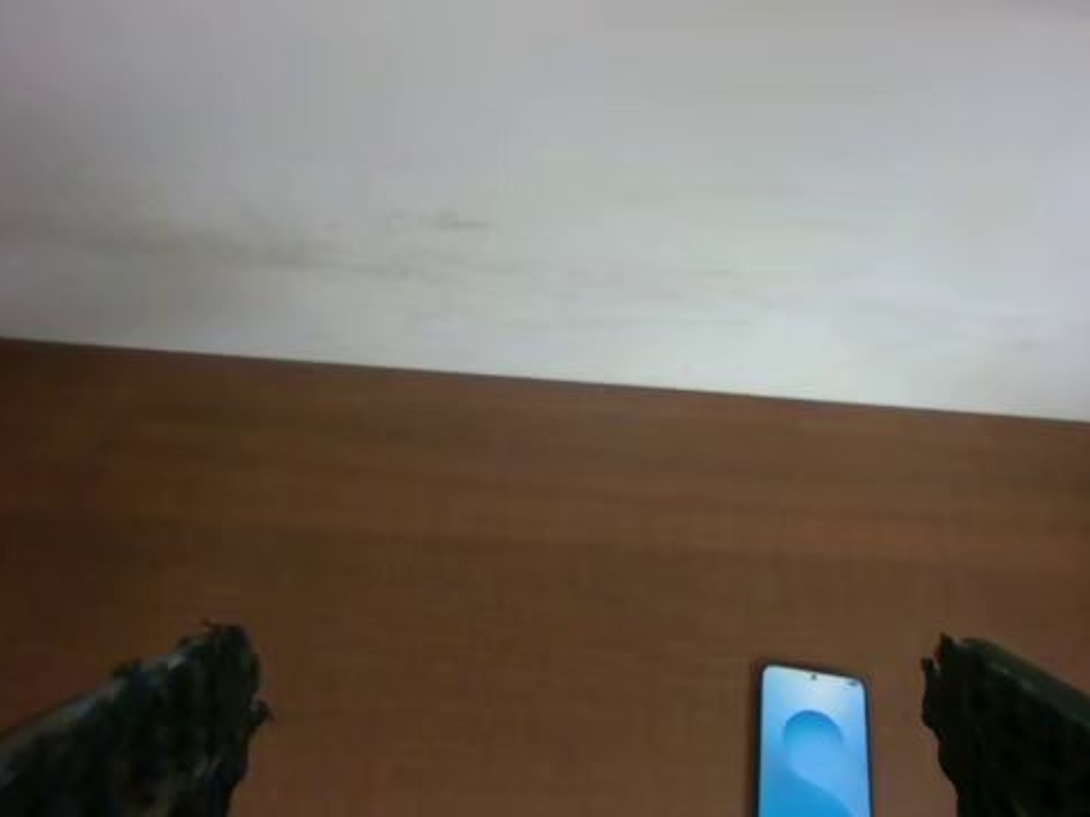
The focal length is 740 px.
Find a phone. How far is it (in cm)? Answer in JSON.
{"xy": [814, 702], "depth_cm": 51.1}
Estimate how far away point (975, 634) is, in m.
0.560
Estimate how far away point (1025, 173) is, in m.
0.457
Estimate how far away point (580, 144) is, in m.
0.446
